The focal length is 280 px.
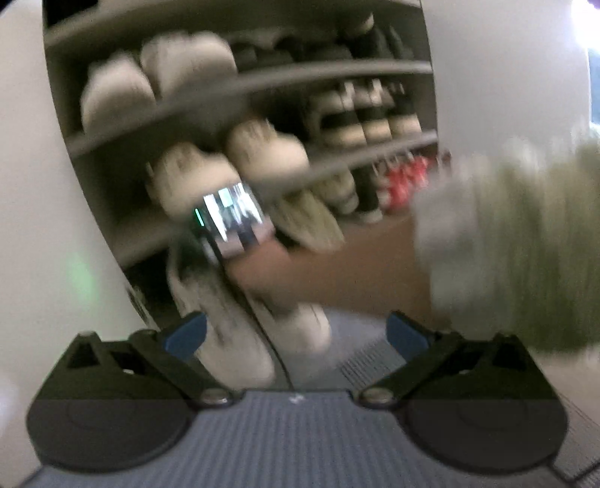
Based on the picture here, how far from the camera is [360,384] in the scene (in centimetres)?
46.9

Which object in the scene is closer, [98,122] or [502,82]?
[98,122]

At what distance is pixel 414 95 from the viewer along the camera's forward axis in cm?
57.8

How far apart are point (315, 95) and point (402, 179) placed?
0.909ft

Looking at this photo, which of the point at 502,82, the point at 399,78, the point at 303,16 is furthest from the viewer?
the point at 399,78

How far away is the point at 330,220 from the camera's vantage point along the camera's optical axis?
553 millimetres

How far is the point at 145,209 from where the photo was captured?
1.589 ft

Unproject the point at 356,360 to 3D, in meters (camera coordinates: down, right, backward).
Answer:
(0.214, 0.112, -0.516)

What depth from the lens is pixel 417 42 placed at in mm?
483

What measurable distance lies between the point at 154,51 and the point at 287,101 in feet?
1.499

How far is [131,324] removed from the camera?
0.304 m

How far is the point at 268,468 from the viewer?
3.9 cm

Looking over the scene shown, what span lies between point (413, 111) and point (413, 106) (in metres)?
0.016

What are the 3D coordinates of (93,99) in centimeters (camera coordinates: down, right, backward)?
(-18.1, -24.6, -22.9)

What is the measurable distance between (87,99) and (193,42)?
0.492 ft

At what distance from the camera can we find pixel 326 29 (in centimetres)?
64.4

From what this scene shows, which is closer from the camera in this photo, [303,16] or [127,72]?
[127,72]

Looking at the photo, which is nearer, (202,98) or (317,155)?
(202,98)

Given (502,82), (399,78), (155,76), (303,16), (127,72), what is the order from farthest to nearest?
(399,78) → (303,16) → (502,82) → (155,76) → (127,72)

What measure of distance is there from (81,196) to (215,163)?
0.196 meters

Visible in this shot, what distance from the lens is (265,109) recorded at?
66.1 centimetres

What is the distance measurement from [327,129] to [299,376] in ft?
1.615

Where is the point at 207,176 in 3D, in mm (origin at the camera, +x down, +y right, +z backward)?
(-100, -123, -353)
